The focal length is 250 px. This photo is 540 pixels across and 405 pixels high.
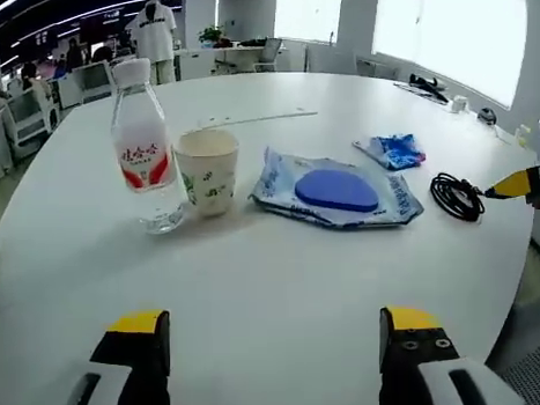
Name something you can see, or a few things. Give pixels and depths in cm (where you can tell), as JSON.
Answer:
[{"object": "coiled black cable", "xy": [458, 197]}, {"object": "plastic water bottle", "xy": [141, 140]}, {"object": "paper cup", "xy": [206, 170], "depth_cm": 22.9}, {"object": "smaller blue packet", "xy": [392, 149], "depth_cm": 42.0}, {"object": "white round table", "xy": [279, 278], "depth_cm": 21.6}]

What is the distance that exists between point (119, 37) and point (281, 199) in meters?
3.259

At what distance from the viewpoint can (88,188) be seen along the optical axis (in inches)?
12.07

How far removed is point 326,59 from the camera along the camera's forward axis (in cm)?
159.4

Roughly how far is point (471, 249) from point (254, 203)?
0.990 feet

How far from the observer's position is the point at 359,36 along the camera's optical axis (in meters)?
2.489

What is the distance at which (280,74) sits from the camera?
3.300 ft

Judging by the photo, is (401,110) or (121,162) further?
(401,110)

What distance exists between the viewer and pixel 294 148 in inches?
16.34

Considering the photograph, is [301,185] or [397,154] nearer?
[301,185]

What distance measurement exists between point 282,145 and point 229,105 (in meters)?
0.258

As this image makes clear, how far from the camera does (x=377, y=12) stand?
2073 mm

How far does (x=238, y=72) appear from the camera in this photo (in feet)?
10.443

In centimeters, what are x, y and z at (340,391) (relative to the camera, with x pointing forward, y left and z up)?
(13.4, -5.1, -13.9)

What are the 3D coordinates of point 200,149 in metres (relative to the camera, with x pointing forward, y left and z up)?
(0.266, 0.079, 0.060)

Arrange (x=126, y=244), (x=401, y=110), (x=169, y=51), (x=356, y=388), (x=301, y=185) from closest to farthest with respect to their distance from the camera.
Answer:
1. (x=356, y=388)
2. (x=126, y=244)
3. (x=301, y=185)
4. (x=401, y=110)
5. (x=169, y=51)

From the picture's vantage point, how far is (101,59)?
1614 millimetres

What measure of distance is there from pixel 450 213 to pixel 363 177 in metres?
0.152
